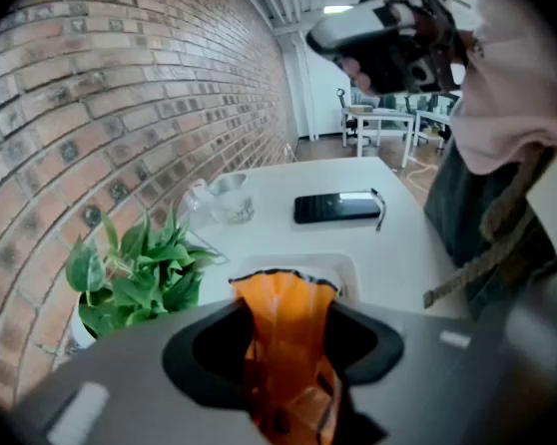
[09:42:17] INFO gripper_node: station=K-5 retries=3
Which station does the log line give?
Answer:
The log line gives the station as K-5.
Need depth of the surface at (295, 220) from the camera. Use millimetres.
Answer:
Around 276 mm.
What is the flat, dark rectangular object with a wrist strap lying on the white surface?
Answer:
A smartphone
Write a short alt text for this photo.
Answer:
A gripper holds a crinkled orange item over a white table with a phone and a leafy plant, beside a brick wall.
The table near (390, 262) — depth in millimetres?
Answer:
Around 182 mm.
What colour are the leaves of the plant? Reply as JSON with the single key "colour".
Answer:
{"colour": "green"}
